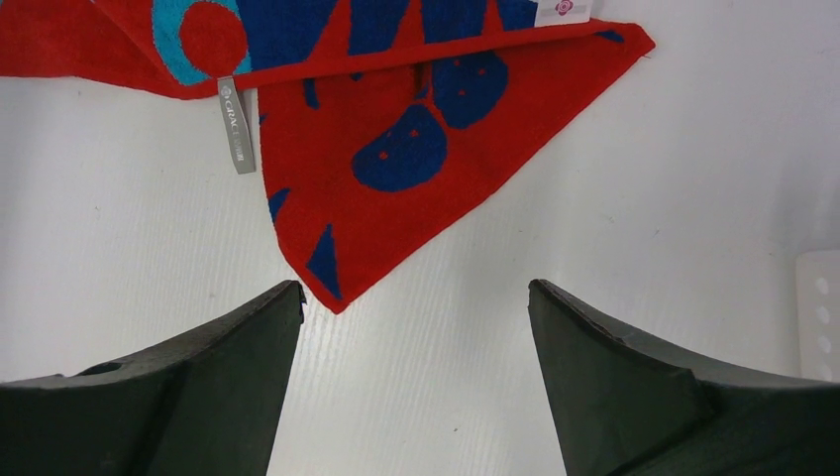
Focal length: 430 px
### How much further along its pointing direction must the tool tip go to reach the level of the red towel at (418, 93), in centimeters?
approximately 15 centimeters

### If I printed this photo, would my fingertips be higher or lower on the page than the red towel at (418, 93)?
lower

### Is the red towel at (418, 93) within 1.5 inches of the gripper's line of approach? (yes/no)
yes

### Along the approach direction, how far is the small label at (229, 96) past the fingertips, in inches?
approximately 6 inches

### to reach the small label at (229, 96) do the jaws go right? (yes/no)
no

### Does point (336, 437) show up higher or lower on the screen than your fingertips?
lower

